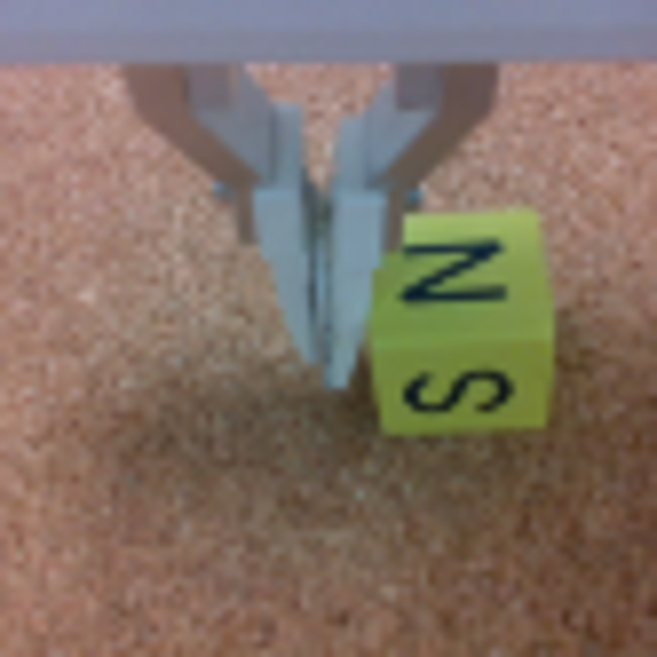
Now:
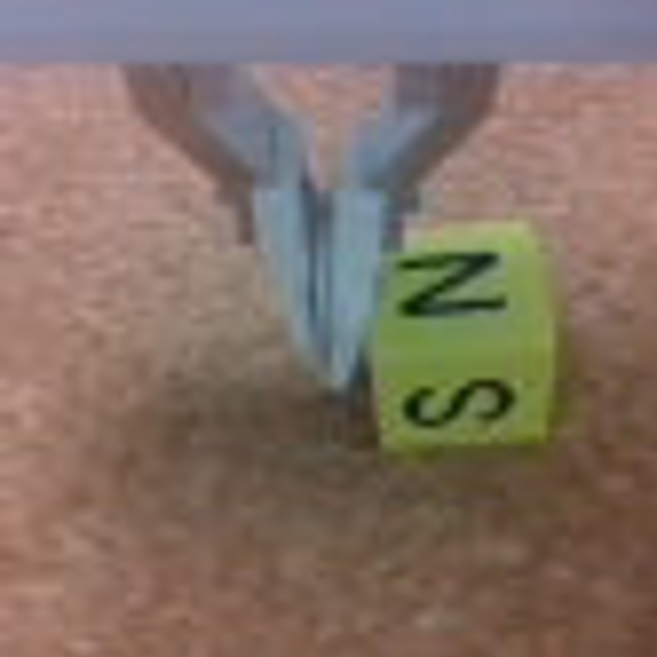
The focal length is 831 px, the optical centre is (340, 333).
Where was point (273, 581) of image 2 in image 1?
[575, 536]
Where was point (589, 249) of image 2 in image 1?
out of view
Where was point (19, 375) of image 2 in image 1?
[272, 326]
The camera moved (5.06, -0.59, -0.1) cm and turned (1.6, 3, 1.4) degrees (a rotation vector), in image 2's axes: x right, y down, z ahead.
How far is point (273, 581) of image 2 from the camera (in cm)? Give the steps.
In image 1: (575, 536)
Lens distortion: small
Without the rotation = (575, 536) rotated by (-1.6, -3, -1.4) degrees = (535, 553)
Parallax in x = 535 - 273 = 262 px
Pixels from centre = 535 - 340 = 195 px
Depth = (focal length * move right - pixels from centre * move ahead) / parallax = (831 * 5.06 - 195 * (-0.1)) / 262 = (4204.86 - (-19.5)) / 262 = 4224.36 / 262 = 16.1 cm
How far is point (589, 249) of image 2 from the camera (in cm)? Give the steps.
In image 1: out of view, so can't triangulate
Depth ~ 21.2 cm
